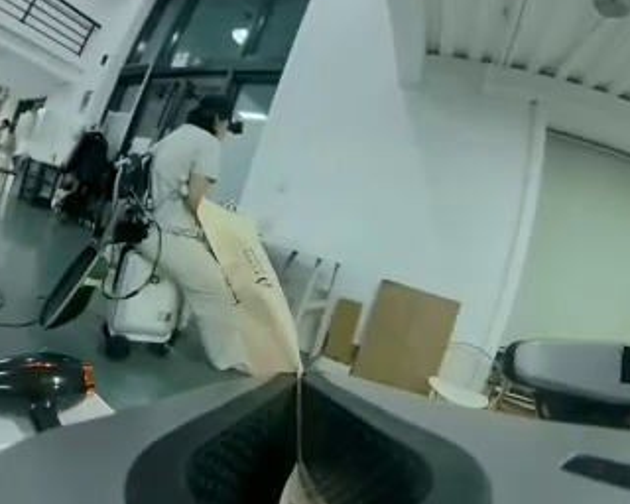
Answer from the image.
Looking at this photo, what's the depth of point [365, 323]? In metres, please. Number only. 2.33
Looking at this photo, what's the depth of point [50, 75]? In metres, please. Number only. 3.74
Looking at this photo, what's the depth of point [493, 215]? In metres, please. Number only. 2.11
